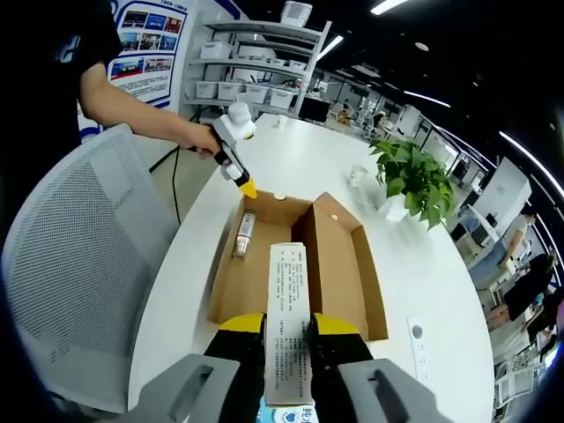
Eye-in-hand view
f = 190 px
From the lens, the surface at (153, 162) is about 1619 mm away.
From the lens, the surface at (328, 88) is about 4972 mm away.
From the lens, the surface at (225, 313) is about 284 mm away.
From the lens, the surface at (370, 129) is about 5078 mm away.
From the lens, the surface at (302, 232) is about 420 mm away.
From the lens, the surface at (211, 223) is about 416 mm away.
